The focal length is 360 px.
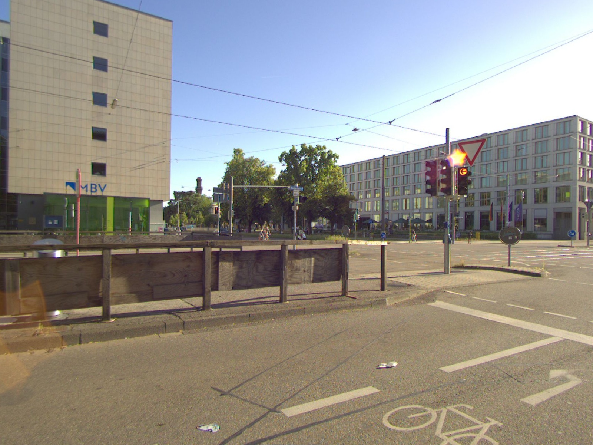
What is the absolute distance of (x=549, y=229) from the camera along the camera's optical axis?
75.1m

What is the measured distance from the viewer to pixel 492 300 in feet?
24.7

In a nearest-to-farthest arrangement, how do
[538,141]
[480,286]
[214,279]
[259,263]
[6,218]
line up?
[214,279] < [259,263] < [480,286] < [6,218] < [538,141]

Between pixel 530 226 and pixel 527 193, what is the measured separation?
268 inches

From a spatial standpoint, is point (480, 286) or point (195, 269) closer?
point (195, 269)

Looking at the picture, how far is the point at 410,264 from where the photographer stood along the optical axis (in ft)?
46.9

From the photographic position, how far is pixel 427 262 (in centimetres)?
1515

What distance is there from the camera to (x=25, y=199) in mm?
32069

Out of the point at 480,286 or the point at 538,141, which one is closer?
the point at 480,286

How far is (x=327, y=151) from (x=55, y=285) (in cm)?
6668

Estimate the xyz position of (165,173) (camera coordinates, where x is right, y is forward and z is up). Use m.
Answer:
(-13.98, 38.43, 4.99)

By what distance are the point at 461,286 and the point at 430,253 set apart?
37.7 feet

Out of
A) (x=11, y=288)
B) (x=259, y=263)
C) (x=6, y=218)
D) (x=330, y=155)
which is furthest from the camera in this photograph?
(x=330, y=155)

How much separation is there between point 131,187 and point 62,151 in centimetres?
678

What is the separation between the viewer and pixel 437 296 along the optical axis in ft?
25.7

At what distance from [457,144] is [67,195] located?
30392 millimetres

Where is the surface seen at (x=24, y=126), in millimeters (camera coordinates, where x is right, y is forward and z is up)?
(-24420, 31780, 8250)

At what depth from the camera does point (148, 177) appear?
1476 inches

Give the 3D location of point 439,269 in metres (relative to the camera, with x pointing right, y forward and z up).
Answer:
(4.61, 12.00, -1.45)

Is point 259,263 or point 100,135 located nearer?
point 259,263

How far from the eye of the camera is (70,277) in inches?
186

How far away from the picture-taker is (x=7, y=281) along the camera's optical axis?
434cm

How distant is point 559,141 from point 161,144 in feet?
247
